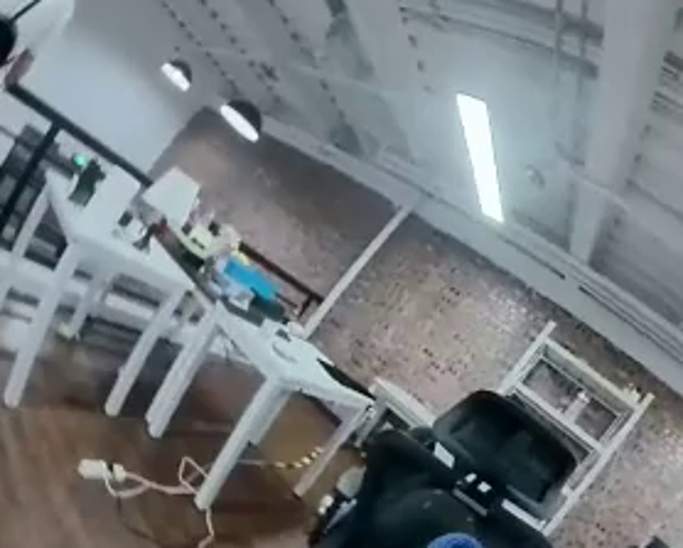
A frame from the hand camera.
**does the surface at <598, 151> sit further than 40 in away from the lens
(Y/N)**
Y.

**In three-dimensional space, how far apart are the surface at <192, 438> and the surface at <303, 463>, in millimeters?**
827 mm.

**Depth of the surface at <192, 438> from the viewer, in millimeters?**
1951 mm.

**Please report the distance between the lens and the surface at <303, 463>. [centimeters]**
240.1 cm.

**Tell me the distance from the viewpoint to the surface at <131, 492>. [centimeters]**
131.5 cm.

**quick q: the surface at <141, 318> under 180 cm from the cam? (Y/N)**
N.

